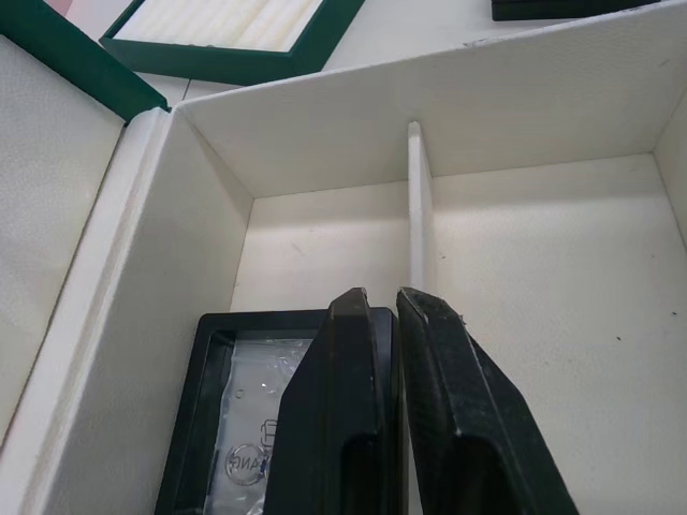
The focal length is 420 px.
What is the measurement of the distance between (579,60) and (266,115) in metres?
0.096

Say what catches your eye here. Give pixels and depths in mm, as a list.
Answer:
- black display case [242,420]: 136 mm

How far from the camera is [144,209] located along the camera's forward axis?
0.132 meters

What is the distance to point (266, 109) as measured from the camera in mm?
143

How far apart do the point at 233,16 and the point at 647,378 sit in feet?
0.892

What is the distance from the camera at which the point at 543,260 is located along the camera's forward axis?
138 millimetres

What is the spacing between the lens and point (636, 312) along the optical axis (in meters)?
0.121

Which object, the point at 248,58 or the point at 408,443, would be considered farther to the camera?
the point at 248,58

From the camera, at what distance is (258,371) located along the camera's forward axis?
14.2 cm

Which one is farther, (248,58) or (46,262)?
(248,58)

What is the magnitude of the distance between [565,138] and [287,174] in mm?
103

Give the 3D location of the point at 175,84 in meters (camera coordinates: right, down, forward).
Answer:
(-0.110, -0.111, 0.273)

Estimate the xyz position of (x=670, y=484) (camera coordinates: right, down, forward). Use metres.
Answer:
(0.080, 0.056, 0.102)

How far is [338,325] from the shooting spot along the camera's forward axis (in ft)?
0.249

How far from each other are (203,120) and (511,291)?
0.122 metres

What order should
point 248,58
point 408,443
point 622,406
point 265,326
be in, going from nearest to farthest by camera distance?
point 408,443, point 622,406, point 265,326, point 248,58

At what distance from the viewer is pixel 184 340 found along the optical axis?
0.141 m

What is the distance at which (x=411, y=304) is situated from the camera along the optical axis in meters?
0.083
